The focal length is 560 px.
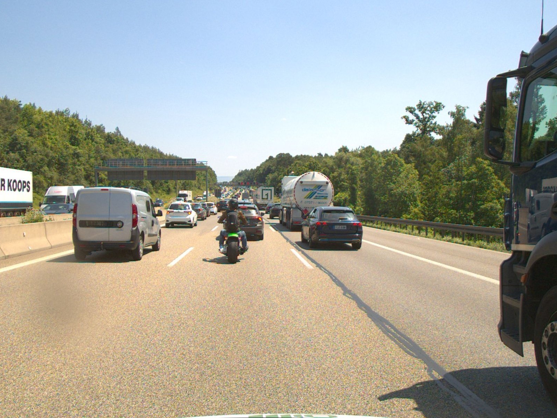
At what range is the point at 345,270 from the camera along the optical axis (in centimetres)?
1349

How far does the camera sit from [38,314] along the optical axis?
25.4 feet

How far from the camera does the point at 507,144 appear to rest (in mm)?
4674

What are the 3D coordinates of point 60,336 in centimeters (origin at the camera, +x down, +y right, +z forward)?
(140, -251, 641)

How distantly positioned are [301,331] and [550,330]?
2970mm

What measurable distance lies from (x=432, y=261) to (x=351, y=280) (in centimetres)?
516

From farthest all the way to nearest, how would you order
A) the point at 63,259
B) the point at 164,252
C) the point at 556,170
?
the point at 164,252
the point at 63,259
the point at 556,170

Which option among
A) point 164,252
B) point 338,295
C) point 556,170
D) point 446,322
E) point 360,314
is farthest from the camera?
point 164,252

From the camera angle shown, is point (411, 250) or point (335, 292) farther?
point (411, 250)

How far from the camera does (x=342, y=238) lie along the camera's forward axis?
1952cm

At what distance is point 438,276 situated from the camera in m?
12.6

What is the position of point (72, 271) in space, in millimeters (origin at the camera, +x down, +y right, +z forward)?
(1331, -4606, 12442)

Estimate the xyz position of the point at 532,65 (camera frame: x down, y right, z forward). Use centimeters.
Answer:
(-115, 214, 478)

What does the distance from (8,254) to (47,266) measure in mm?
2166

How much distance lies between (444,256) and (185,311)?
11.7m

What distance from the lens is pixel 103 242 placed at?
14131 mm

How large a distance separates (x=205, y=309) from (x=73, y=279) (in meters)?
4.21

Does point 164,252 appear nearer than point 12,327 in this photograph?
No

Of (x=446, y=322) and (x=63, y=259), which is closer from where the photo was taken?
(x=446, y=322)

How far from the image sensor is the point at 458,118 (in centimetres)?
7948

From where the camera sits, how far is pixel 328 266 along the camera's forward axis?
14.2 metres

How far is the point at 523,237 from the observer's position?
206 inches

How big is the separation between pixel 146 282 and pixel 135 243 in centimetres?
364
